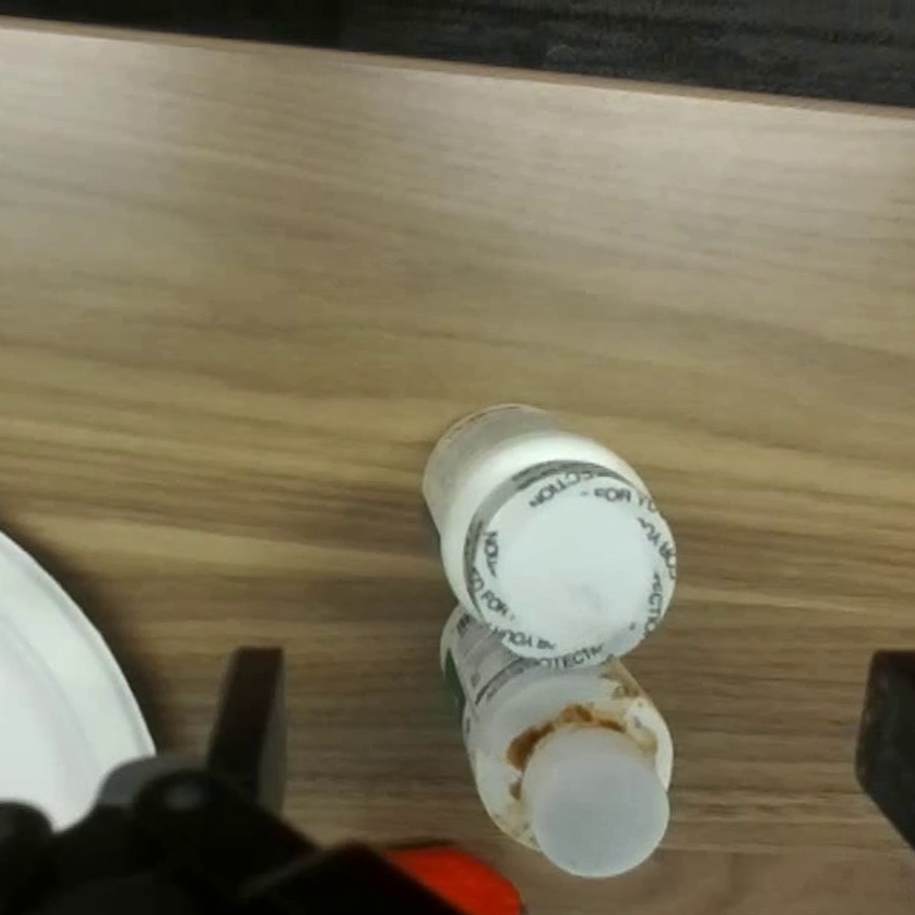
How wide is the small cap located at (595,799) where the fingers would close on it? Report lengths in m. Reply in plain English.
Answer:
The width across the small cap located at (595,799) works out to 0.026 meters.
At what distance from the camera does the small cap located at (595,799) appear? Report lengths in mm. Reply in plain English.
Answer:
From where the picture was taken, the small cap located at (595,799) is about 206 millimeters away.
